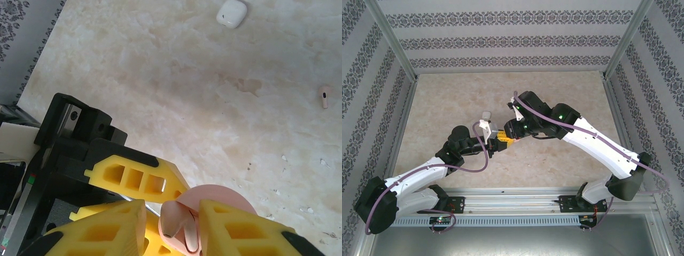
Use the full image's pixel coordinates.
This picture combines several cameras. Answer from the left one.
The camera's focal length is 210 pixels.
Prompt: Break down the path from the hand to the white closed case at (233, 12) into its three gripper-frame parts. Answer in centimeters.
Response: 10.7 right, then 9.8 up, then 34.1 forward

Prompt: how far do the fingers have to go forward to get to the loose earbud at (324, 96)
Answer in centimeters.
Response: 22.5

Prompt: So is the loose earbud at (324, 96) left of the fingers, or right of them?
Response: right

